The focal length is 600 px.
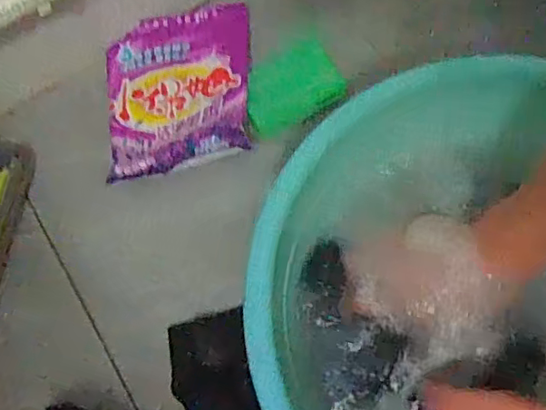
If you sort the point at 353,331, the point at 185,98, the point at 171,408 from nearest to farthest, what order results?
1. the point at 353,331
2. the point at 171,408
3. the point at 185,98

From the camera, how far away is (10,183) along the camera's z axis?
603 mm

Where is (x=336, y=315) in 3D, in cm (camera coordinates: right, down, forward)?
(5.0, 8.7, 47.2)

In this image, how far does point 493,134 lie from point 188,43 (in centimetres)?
34.2

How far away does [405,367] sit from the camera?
1.496ft

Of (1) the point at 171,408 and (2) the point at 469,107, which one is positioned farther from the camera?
(1) the point at 171,408

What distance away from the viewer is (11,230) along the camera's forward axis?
585mm

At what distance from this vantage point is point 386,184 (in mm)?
530

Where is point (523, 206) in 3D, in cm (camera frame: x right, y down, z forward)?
(19.0, 0.1, 44.9)

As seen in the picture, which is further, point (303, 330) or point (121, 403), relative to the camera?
point (121, 403)

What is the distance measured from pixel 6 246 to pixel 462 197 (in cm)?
42.8

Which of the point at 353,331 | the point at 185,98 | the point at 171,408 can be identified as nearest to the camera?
the point at 353,331

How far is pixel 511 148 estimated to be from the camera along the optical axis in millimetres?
494

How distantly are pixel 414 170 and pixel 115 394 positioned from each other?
0.34m

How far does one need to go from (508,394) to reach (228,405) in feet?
0.80

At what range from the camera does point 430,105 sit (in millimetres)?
495

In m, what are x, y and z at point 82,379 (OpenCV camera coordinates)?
(-0.177, 0.161, 0.557)

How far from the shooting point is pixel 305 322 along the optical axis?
1.545 ft

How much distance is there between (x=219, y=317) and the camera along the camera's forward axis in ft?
1.86

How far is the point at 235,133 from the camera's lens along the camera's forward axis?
0.58 meters

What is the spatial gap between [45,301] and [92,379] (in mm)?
88

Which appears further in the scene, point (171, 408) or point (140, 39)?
point (140, 39)

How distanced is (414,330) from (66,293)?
0.33 metres
